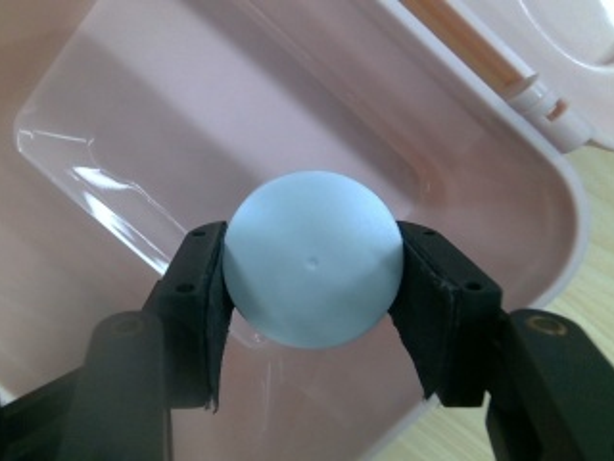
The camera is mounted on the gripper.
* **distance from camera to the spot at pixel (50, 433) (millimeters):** 57
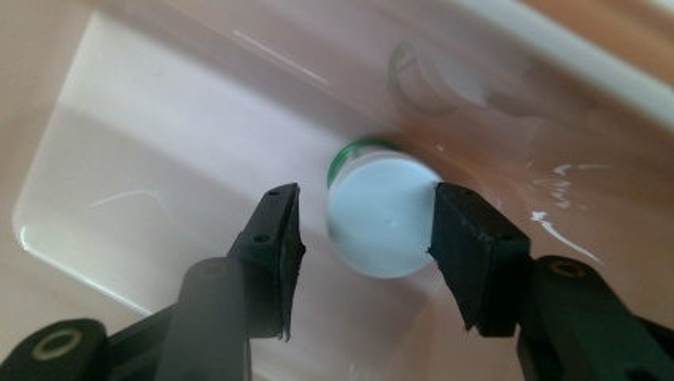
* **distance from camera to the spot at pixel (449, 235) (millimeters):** 90
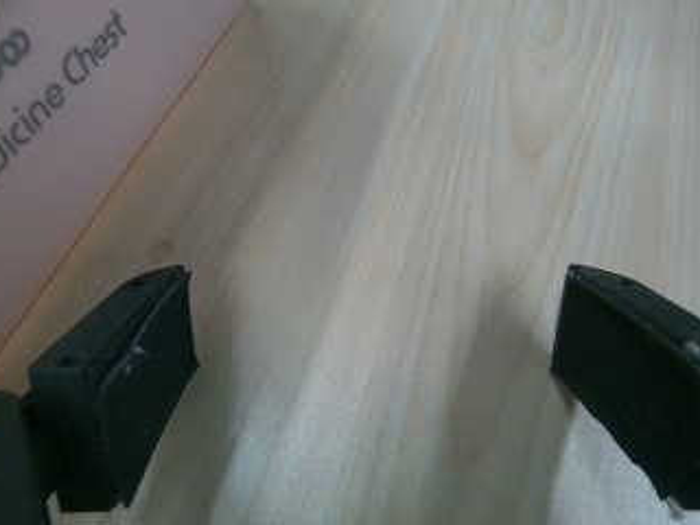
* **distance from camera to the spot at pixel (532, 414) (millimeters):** 101
